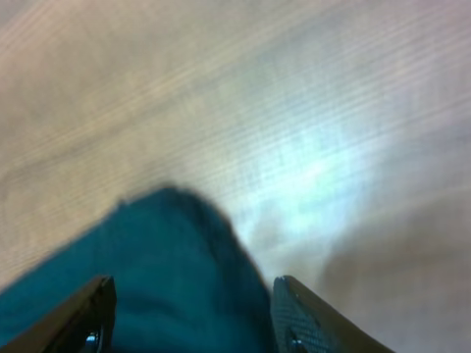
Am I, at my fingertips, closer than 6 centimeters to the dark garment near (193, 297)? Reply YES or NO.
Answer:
NO
